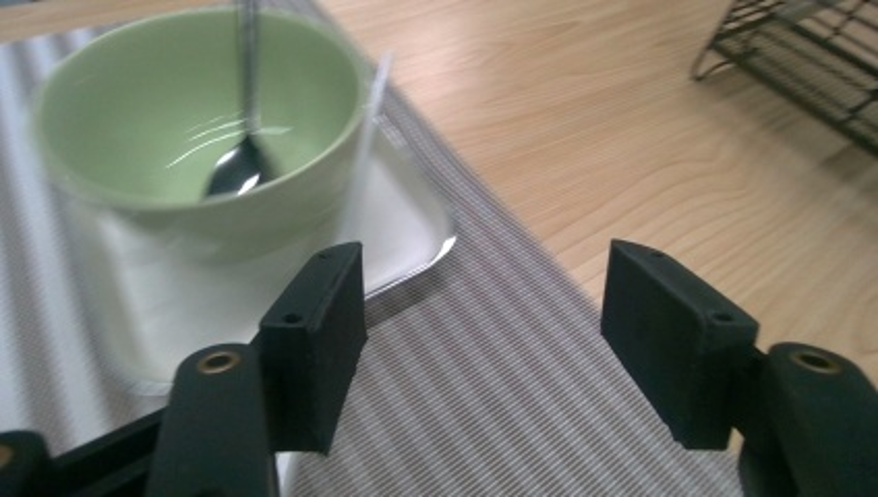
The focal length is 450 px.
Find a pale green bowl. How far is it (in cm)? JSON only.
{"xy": [137, 100], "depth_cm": 19.7}
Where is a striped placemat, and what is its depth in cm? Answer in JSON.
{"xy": [498, 408], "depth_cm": 18.2}
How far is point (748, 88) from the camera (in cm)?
33.1
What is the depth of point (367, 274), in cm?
20.9
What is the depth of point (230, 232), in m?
0.161
